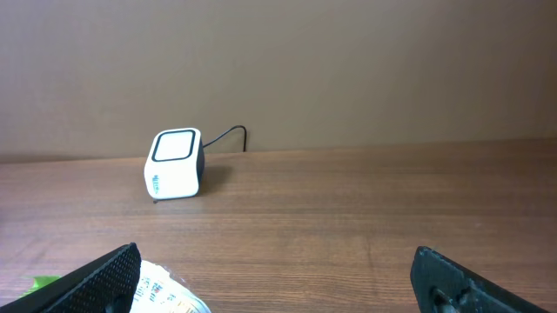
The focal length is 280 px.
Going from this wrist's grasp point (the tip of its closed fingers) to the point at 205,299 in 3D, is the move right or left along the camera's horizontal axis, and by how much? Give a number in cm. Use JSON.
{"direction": "left", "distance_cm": 7.4}

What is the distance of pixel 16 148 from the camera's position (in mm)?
695

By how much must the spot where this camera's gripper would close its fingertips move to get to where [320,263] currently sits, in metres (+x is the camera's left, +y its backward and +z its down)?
(-0.053, -0.236, 0.093)

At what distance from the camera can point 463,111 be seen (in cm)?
56.5

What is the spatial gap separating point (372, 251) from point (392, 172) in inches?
8.07

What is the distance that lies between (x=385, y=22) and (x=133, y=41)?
1.596 feet

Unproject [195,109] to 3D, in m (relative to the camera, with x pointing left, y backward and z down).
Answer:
(0.175, -0.612, -0.101)

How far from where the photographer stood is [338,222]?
395 millimetres

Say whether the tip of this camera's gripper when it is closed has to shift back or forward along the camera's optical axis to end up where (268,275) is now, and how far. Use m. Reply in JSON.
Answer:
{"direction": "forward", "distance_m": 0.227}

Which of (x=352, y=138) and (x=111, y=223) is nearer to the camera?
(x=111, y=223)

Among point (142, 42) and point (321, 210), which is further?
point (142, 42)

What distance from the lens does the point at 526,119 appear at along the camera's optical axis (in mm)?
561

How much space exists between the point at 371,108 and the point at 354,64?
96 mm

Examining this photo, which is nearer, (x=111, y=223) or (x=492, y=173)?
(x=111, y=223)

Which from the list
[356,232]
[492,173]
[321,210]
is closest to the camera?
[356,232]

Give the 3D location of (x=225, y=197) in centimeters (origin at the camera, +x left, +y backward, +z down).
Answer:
(8.5, -47.9, 7.2)

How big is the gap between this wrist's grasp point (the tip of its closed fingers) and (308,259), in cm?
26.2

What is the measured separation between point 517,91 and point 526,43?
0.286ft

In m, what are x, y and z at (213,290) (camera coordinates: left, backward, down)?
(0.068, -0.309, 0.149)

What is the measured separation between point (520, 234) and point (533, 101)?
0.347m

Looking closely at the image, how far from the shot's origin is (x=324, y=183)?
1.618 ft

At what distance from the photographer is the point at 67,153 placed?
0.689m

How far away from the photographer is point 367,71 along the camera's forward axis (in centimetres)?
54.7

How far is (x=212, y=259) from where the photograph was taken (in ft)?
1.152

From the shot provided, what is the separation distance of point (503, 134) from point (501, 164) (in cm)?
12.4

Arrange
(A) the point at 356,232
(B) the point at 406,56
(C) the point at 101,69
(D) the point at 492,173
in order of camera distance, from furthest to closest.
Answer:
(C) the point at 101,69 → (B) the point at 406,56 → (D) the point at 492,173 → (A) the point at 356,232

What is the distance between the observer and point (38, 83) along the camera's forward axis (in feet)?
2.021
